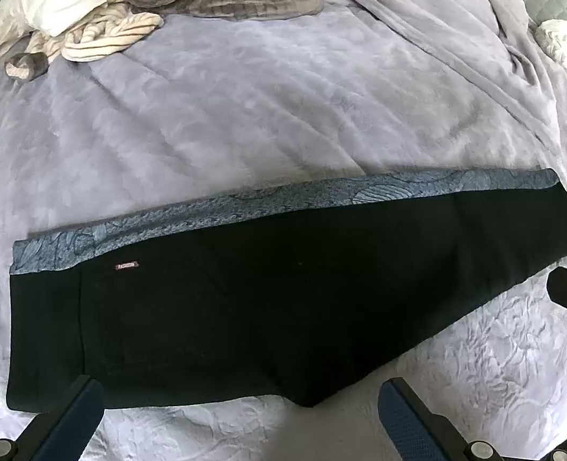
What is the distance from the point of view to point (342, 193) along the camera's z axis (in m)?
0.365

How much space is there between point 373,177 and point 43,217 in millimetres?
403

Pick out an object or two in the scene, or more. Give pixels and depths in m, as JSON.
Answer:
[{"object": "lilac bed cover", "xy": [237, 106], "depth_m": 0.435}, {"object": "black pants", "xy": [263, 304], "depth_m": 0.299}]

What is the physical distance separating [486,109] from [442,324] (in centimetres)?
45.2

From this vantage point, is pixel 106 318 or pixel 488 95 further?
pixel 488 95

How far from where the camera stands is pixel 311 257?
12.83 inches

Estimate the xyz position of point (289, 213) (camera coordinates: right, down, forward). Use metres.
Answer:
(0.007, -0.018, 0.345)

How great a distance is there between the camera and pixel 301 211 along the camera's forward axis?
348 millimetres

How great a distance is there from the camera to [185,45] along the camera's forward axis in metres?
0.500

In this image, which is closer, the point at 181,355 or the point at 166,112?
the point at 181,355

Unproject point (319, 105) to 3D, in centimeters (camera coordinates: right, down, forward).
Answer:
(5.6, -18.1, 45.4)

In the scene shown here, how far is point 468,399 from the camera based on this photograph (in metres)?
0.286

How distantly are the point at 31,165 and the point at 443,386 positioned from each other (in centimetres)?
59.3

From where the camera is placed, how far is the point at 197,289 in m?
0.297

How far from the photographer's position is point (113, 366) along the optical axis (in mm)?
253

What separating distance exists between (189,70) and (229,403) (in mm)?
469

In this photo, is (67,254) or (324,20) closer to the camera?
(67,254)

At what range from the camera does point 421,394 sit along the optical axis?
0.292 m
